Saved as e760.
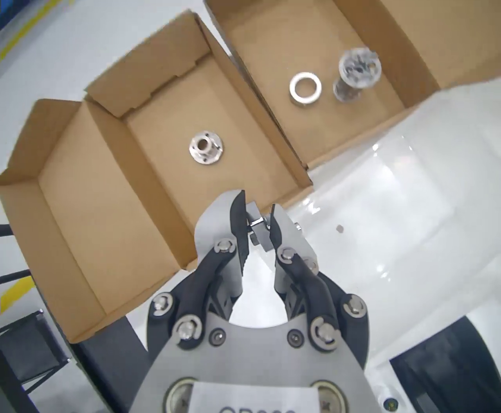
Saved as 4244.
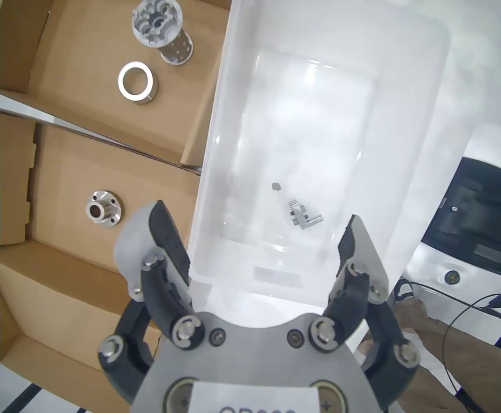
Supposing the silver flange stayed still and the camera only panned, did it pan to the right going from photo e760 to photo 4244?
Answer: yes
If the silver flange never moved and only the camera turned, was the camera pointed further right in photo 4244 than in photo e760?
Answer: yes
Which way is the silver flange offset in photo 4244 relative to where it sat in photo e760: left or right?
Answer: left
